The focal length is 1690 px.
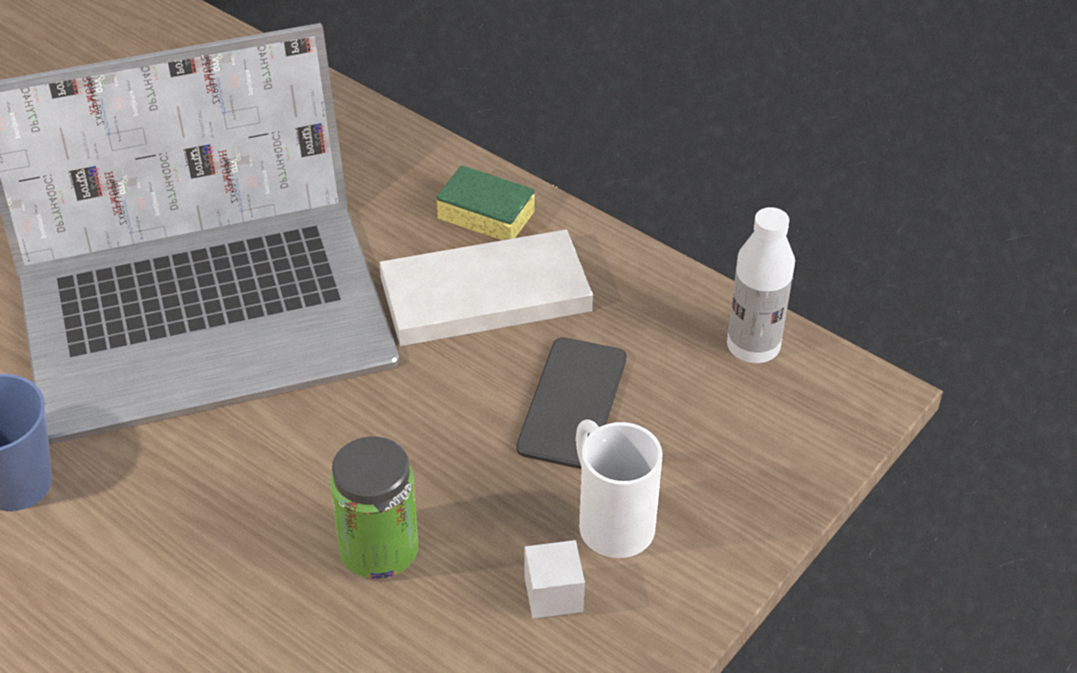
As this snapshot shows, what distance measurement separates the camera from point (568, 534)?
1487 millimetres

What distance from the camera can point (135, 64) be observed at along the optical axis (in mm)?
1603

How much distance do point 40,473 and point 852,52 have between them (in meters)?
2.387

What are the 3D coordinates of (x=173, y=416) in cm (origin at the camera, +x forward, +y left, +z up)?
(157.3, 33.9, -7.5)

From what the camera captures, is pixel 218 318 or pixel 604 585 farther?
pixel 218 318

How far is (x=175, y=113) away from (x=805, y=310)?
1580 millimetres

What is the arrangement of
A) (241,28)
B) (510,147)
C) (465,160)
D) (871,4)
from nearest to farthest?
(465,160) → (241,28) → (510,147) → (871,4)

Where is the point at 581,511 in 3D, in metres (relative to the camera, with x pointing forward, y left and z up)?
(1.463, -0.037, -0.151)

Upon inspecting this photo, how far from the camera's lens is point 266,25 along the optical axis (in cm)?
353.7

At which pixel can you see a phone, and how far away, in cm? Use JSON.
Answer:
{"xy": [570, 399], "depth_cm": 158.4}

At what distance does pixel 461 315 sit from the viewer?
5.366 ft

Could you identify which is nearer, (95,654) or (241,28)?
(95,654)

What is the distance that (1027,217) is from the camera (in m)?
3.151

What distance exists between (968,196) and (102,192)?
196.8cm

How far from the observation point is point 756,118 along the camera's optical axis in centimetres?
334.3

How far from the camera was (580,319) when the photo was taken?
5.468 ft

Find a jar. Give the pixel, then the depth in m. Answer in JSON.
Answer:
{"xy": [374, 507], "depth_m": 1.378}

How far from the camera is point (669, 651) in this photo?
140.5 cm

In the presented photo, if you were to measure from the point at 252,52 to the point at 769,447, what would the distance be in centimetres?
62.1
